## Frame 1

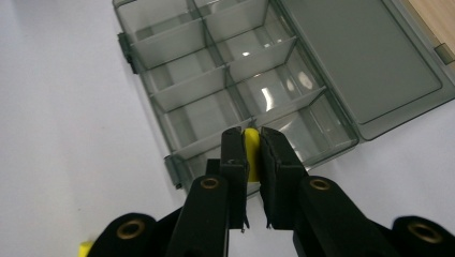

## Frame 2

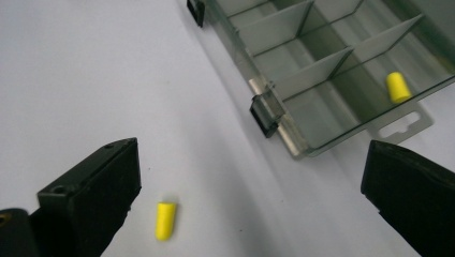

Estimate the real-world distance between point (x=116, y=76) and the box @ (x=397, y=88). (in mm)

Approximately 231 millimetres.

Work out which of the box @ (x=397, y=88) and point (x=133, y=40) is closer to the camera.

The box @ (x=397, y=88).

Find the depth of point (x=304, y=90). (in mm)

Approximately 192 millimetres.

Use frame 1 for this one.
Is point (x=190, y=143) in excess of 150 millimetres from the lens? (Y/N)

Y.

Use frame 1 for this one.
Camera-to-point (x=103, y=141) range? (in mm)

Approximately 213 millimetres.

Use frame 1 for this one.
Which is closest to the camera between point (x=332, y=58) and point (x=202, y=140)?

Point (x=202, y=140).

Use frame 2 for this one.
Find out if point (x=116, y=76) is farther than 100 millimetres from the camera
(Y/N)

Y.

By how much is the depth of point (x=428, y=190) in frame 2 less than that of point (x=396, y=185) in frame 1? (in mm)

138 millimetres.

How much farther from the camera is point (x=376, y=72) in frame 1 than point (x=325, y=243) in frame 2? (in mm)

66 millimetres.

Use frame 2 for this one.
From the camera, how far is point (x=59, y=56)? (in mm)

Approximately 209 millimetres.

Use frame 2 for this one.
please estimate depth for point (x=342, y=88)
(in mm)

Approximately 183 millimetres.

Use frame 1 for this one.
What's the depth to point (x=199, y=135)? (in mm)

Approximately 213 millimetres.

